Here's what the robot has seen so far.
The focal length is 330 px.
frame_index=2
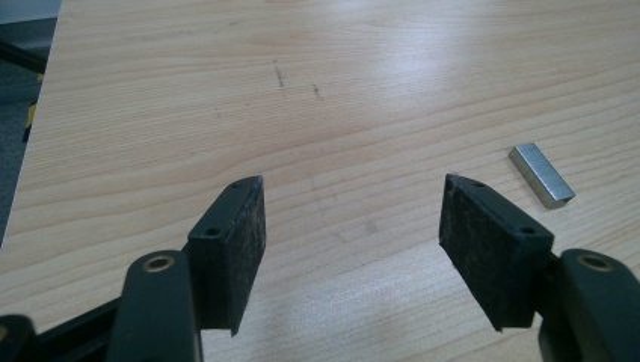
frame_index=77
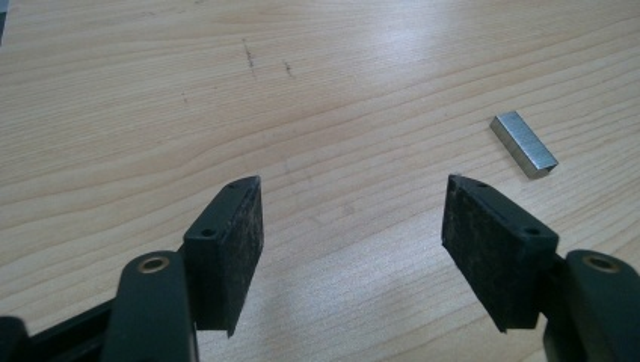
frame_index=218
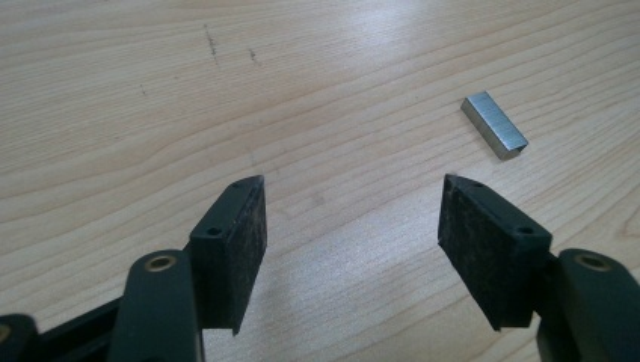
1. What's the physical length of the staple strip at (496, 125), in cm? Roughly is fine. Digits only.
4
